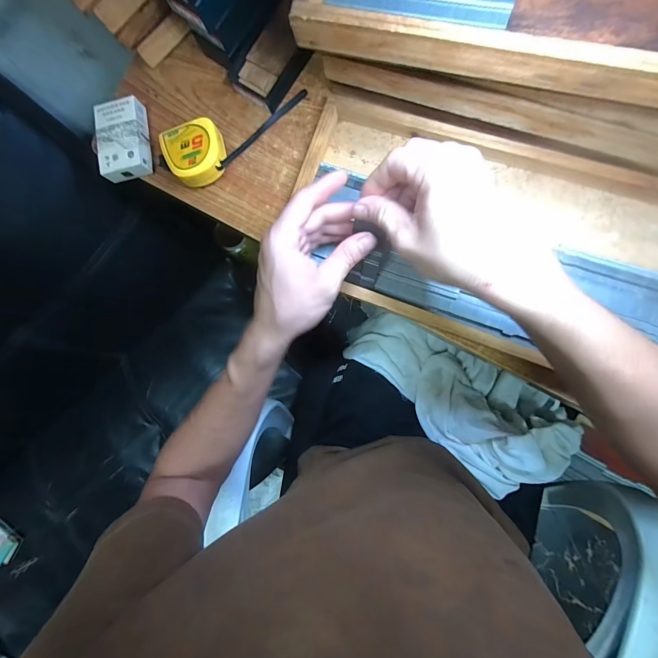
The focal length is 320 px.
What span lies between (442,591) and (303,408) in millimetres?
490

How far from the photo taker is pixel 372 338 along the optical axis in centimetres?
54.9

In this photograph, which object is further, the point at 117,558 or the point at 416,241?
the point at 117,558

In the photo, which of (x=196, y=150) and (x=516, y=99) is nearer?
(x=516, y=99)

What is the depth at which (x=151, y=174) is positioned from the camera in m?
0.410

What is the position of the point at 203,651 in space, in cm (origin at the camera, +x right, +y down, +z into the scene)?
(-7.2, 18.4, 18.4)

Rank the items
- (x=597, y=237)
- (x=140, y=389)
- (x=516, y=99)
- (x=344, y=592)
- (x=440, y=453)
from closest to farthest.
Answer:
(x=344, y=592)
(x=516, y=99)
(x=597, y=237)
(x=440, y=453)
(x=140, y=389)

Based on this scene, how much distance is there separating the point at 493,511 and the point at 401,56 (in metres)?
0.520

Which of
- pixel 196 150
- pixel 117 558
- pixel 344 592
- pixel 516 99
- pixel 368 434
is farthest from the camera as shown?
pixel 368 434

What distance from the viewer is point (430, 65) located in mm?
252

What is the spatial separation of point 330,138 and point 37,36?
0.482 meters

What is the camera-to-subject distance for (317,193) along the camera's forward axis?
272mm

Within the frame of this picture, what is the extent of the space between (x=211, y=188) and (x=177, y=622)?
41.0 cm

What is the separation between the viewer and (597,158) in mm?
303

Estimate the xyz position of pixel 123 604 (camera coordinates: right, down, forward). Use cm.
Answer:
(-13.5, 18.0, 21.1)

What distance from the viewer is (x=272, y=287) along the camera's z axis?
0.268 m

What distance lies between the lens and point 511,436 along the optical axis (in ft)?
1.398

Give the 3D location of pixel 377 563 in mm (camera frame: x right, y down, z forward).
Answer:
(36, 175, 241)

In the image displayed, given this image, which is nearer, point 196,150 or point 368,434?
point 196,150

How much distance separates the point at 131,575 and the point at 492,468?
441 millimetres

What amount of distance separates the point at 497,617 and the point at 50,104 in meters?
0.825

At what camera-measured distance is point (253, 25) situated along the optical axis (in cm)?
35.8

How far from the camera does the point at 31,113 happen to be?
473 mm
